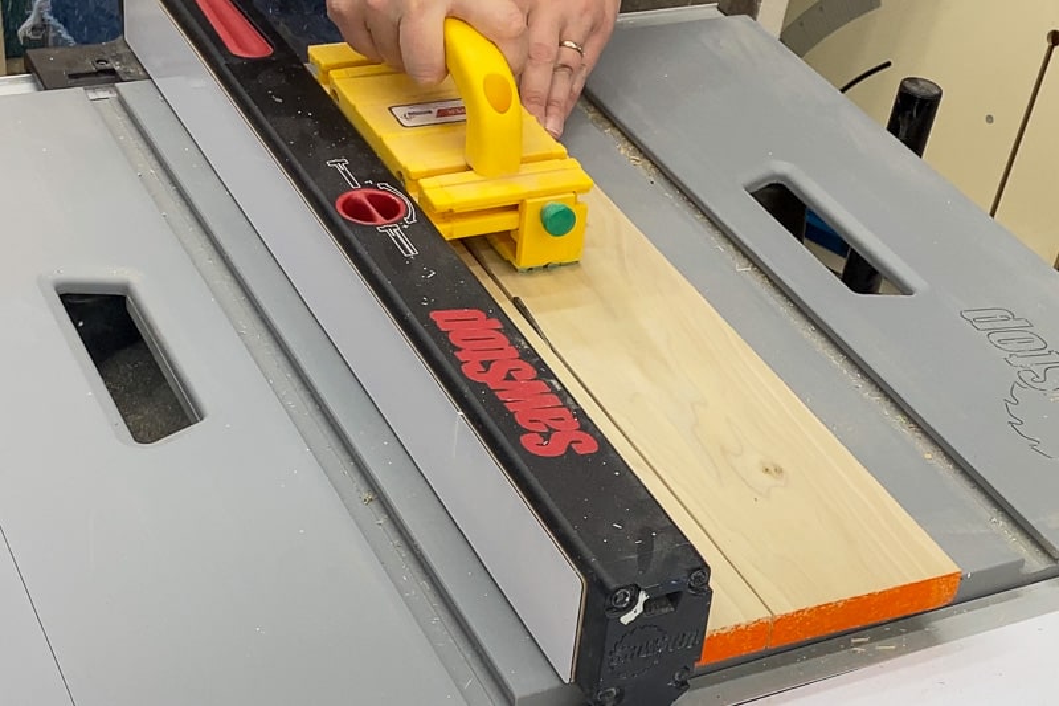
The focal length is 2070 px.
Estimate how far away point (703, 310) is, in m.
1.248
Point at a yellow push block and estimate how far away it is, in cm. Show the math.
Position in the image: (467, 149)
Endpoints: (322, 45), (581, 244)
Span in pixels = sqrt((581 - 322)**2 + (244 - 45)**2) = 327 px
True span ~ 19.4 cm
Depth = focal length * true span / span in pixels = 2070 * 19.4 / 327 = 122.8 cm
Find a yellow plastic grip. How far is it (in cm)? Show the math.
Position in the image: (485, 100)
Endpoints: (461, 20), (506, 174)
Span in pixels = sqrt((506 - 461)**2 + (174 - 20)**2) = 160 px
True span ~ 9.4 cm
Depth = focal length * true span / span in pixels = 2070 * 9.4 / 160 = 121.6 cm
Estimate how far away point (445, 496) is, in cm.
110.5
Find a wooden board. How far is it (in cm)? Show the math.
Position in the image: (723, 445)
Endpoints: (477, 243), (882, 620)
Span in pixels = sqrt((882 - 477)**2 + (620 - 243)**2) = 553 px
True span ~ 30.6 cm
Depth = focal length * true span / span in pixels = 2070 * 30.6 / 553 = 114.5 cm
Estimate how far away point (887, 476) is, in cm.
116.3
